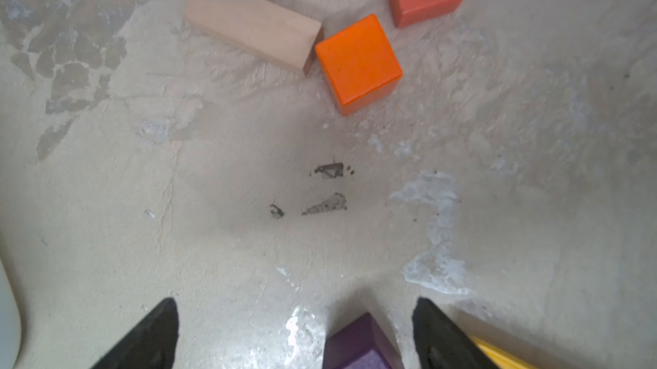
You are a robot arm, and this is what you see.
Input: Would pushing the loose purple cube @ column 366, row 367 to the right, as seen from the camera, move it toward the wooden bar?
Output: No
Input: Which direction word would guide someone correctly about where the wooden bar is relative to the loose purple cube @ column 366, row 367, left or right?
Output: Left
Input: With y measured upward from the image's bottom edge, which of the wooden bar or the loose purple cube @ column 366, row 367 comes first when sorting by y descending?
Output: The wooden bar
